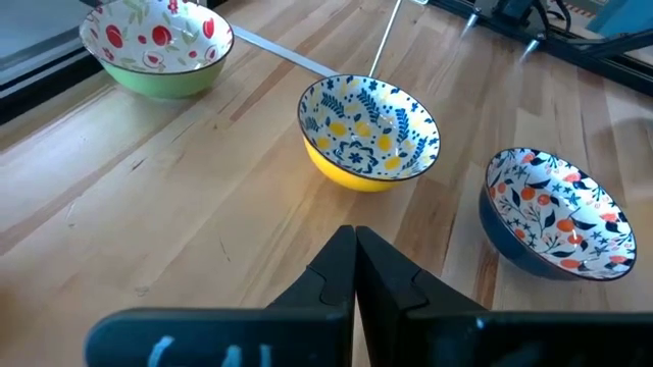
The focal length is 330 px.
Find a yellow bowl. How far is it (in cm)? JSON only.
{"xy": [368, 126], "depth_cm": 32.0}
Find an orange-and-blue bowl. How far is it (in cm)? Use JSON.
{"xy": [554, 220], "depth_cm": 29.7}
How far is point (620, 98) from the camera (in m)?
0.512
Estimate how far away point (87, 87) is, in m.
0.299
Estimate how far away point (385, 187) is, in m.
0.248
